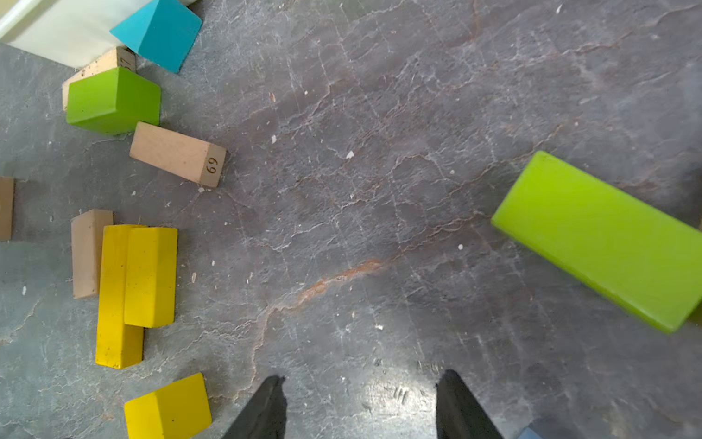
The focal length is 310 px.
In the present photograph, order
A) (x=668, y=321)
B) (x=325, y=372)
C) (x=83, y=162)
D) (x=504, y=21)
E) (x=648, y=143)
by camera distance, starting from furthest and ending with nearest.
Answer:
(x=83, y=162) > (x=325, y=372) > (x=504, y=21) > (x=648, y=143) > (x=668, y=321)

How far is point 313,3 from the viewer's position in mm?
187

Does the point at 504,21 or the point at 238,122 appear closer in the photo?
the point at 504,21

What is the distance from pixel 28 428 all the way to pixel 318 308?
311mm

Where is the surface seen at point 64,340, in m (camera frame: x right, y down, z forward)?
(-0.241, 0.096, 0.266)

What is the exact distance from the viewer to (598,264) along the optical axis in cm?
9.7

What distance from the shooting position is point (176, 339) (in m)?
0.212

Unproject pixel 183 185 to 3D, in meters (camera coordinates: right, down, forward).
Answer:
(-0.117, -0.022, 0.221)

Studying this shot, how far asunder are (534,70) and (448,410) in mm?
133

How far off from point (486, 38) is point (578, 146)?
62mm

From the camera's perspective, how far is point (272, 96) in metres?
0.194

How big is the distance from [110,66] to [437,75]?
0.248 meters

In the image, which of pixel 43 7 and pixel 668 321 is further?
pixel 43 7

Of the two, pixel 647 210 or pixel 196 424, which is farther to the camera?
pixel 196 424

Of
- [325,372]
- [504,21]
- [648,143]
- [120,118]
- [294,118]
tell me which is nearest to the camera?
[648,143]

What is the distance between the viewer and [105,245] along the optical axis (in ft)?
0.742

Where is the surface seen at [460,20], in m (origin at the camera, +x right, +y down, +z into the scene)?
(0.053, -0.090, 0.151)

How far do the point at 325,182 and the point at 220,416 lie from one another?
0.486ft

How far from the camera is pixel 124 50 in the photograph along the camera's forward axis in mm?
248

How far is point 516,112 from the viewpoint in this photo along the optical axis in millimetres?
137

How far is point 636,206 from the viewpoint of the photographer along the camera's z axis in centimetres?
9.5

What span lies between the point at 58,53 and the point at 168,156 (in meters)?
0.133

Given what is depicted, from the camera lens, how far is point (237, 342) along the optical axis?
190 millimetres
